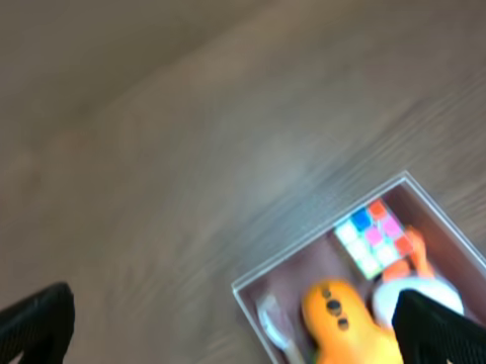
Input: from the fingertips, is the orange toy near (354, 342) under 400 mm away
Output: Yes
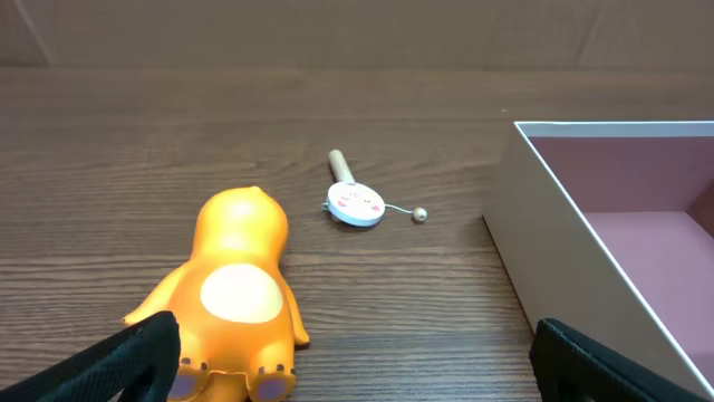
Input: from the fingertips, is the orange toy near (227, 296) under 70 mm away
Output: No
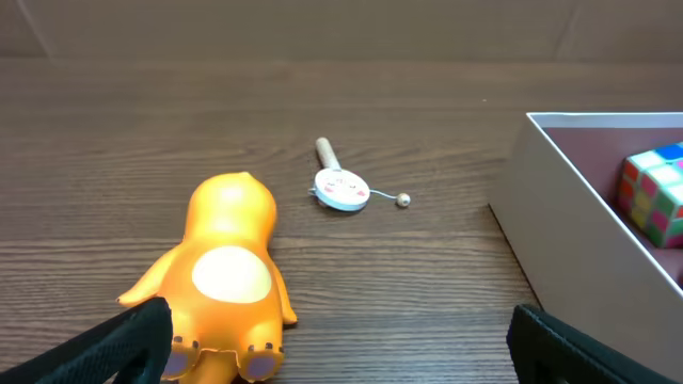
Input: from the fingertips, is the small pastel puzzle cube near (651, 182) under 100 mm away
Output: No
